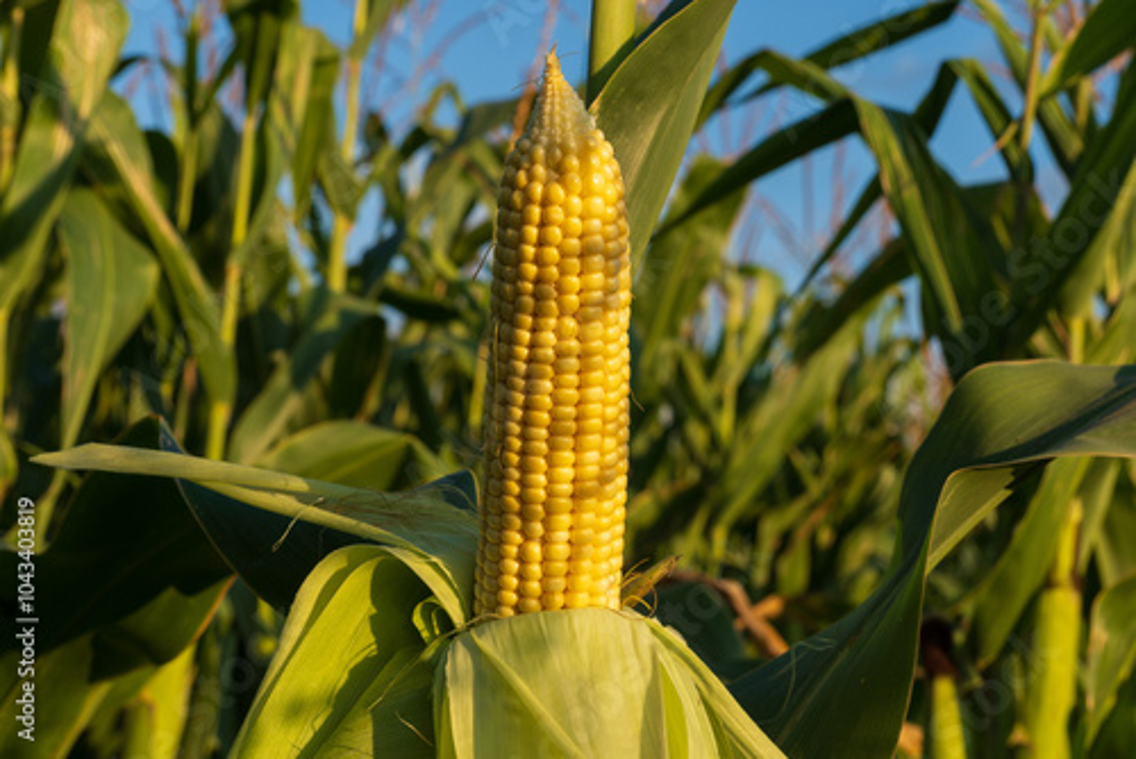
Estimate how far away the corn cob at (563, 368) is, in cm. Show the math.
Endpoints: (550, 52), (518, 616)
True span ≈ 17.3 cm
Span in the image = √((550 - 518)² + (616 - 52)²) = 565 px
Focal length ≈ 2130 px
Depth = focal length × true span / span in the image = 2130 × 17.3 / 565 = 65.2 cm
